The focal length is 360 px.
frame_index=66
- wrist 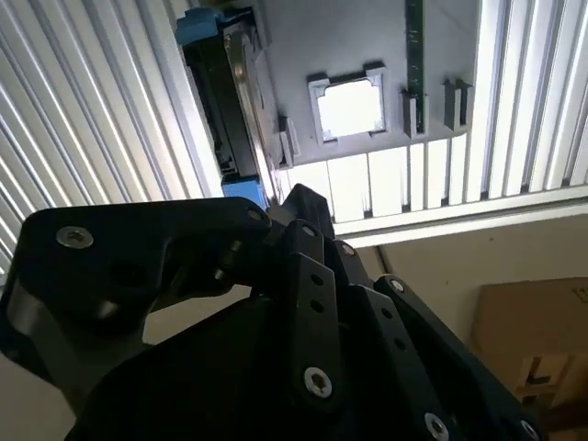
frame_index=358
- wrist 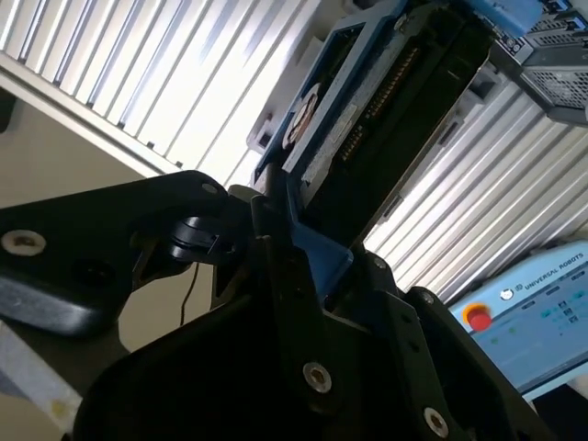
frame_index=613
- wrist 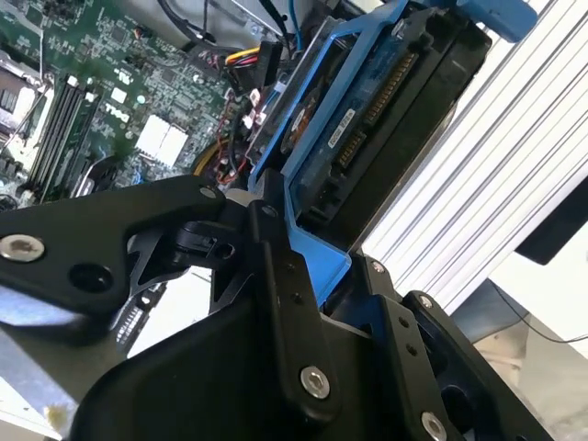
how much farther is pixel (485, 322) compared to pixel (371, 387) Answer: From the camera, pixel (485, 322) is more distant than pixel (371, 387) by 30.3 inches.
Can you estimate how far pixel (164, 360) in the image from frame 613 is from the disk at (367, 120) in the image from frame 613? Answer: Measured in 3D, the distance from the disk at (367, 120) in the image from frame 613 to pixel (164, 360) in the image from frame 613 is 3.5 inches.
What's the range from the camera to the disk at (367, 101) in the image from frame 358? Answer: Measured from the camera, the disk at (367, 101) in the image from frame 358 is 4.7 inches away.
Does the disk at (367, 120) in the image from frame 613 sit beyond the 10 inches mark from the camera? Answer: no
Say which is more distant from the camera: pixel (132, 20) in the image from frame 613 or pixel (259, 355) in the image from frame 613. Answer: Given pixel (132, 20) in the image from frame 613 and pixel (259, 355) in the image from frame 613, the farther one from the lens is pixel (132, 20) in the image from frame 613.
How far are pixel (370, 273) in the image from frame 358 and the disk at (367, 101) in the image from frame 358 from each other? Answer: The vector from pixel (370, 273) in the image from frame 358 to the disk at (367, 101) in the image from frame 358 has a length of 2.2 inches.
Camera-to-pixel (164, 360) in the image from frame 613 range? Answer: Pixel (164, 360) in the image from frame 613 appears at a camera distance of 2.5 inches.
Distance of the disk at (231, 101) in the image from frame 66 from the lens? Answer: The disk at (231, 101) in the image from frame 66 appears at a camera distance of 6.5 inches.
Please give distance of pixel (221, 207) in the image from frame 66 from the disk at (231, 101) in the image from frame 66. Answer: distance from pixel (221, 207) in the image from frame 66 to the disk at (231, 101) in the image from frame 66 is roughly 3.1 inches
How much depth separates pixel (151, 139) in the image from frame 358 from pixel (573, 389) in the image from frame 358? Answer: Subtracting the depth of pixel (151, 139) in the image from frame 358 from that of pixel (573, 389) in the image from frame 358 gives 14.6 inches.
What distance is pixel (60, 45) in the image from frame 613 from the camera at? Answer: The range from the camera to pixel (60, 45) in the image from frame 613 is 14.2 inches.
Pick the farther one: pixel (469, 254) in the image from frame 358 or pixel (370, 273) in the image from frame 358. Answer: Comparing pixel (370, 273) in the image from frame 358 and pixel (469, 254) in the image from frame 358, the more distant object is pixel (469, 254) in the image from frame 358.
